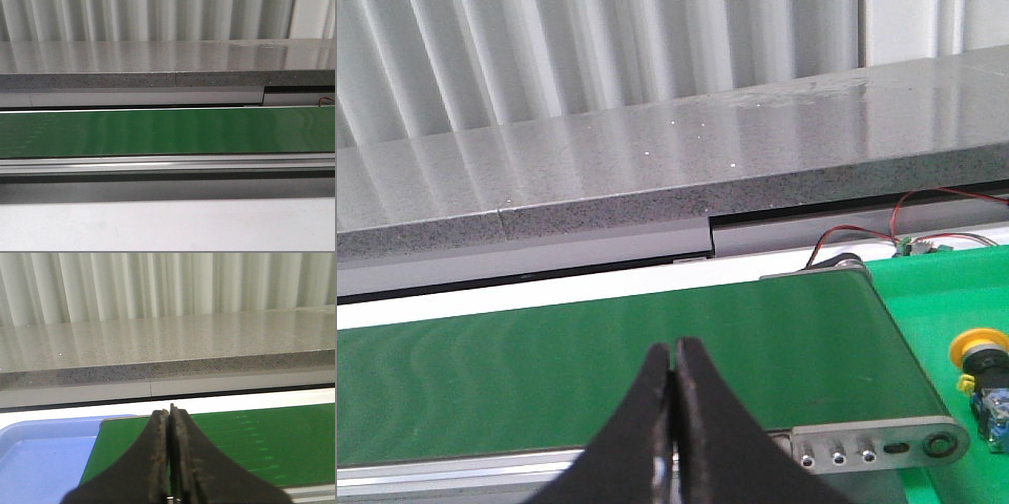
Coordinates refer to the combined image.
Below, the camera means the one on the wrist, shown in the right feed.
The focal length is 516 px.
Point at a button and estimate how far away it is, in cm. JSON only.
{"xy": [986, 369], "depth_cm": 33.2}
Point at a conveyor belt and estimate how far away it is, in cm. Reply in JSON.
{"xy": [600, 366], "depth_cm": 32.7}
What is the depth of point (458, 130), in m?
1.09
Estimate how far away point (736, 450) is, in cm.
7.2
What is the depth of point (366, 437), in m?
0.30
